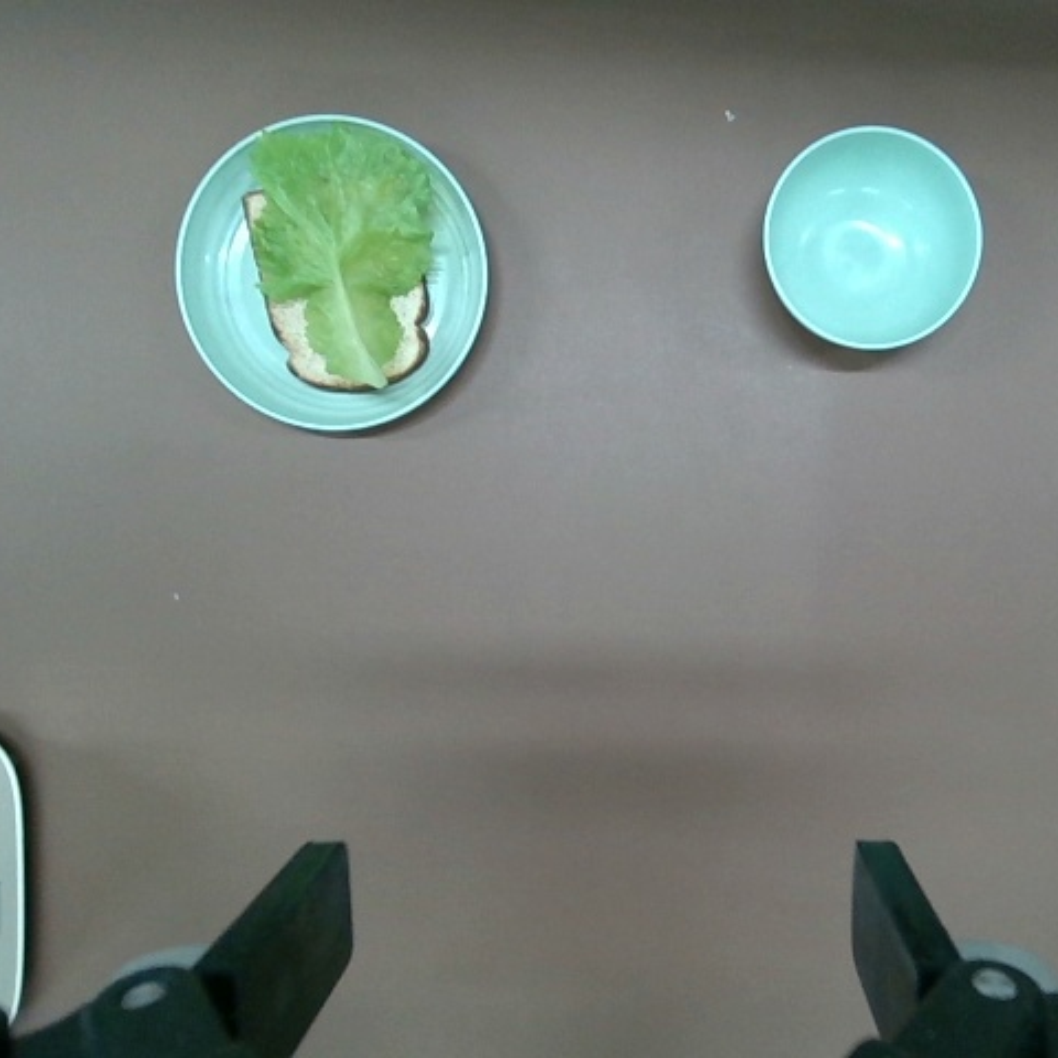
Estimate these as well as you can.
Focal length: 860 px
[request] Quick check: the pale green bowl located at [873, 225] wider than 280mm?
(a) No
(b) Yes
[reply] (a) No
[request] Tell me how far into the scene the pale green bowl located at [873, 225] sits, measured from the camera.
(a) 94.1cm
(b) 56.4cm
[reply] (b) 56.4cm
